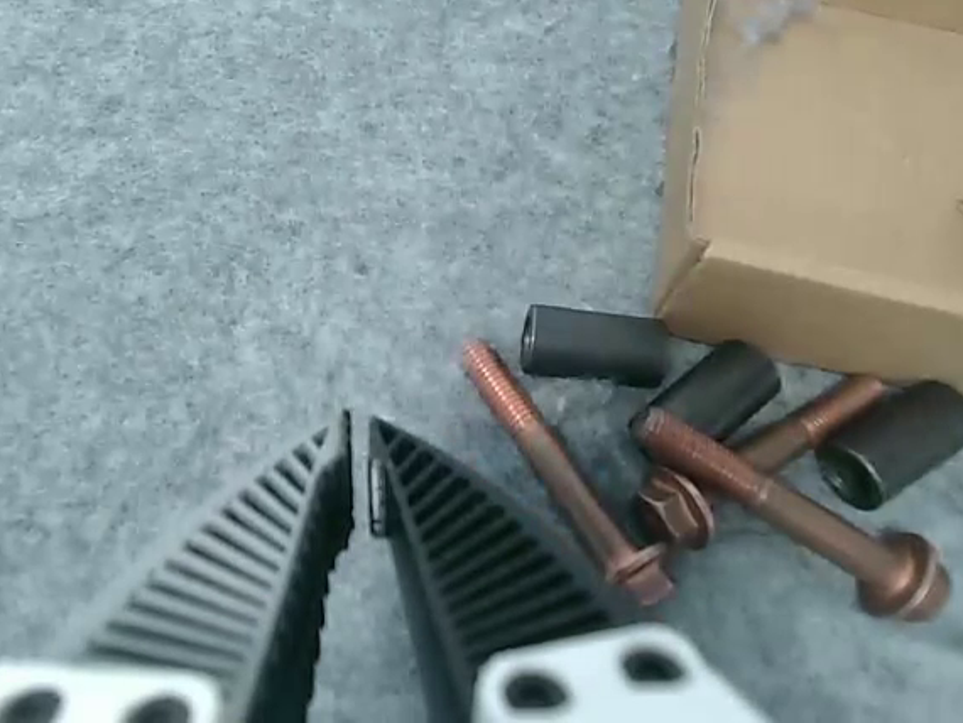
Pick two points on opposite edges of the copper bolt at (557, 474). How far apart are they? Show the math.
Physical size ≈ 6.6 cm
Edges: (464, 368), (665, 596)
Apparent size = √((665 − 464)² + (596 − 368)²) = 304 px
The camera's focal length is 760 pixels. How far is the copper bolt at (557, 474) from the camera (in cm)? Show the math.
Distance = focal length × physical size / apparent size = 760 × 6.6 / 304 = 16.5 cm
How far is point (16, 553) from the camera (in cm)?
16.9
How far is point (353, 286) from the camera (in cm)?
20.0
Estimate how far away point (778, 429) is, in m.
0.175
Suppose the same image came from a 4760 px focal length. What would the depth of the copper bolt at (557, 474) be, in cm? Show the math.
Distance = focal length × physical size / apparent size = 4760 × 6.6 / 304 = 103.3 cm
